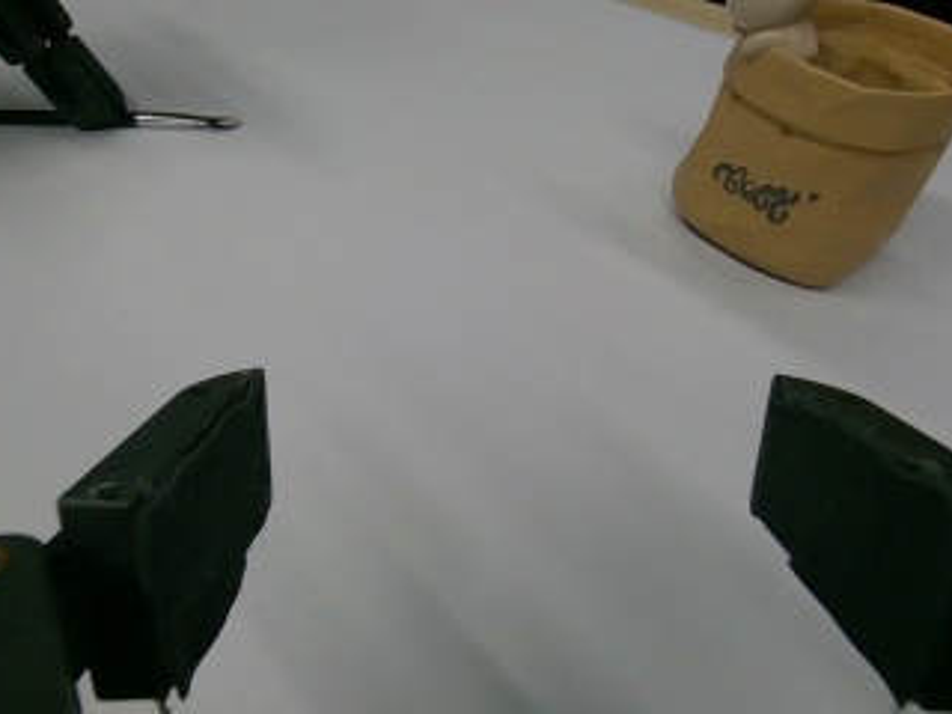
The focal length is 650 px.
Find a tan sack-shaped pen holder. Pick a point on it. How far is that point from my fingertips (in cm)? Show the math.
Where the fingertips would meet: at (499, 394), depth ≈ 11.2 cm
Tan sack-shaped pen holder: at (819, 147), depth ≈ 20.6 cm
Ahead = object depth - fingertip depth = 20.6 - 11.2 = 9.4 cm
Right of the fingertips ≈ 11.0 cm
Down from the fingertips ≈ -7.4 cm
Distance = √(ahead² + right² + down²) = √(9.4² + 11.0² + (-7.4)²) = 16.3 cm
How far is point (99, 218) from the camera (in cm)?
29.1
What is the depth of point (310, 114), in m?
0.35
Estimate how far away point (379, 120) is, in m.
0.34
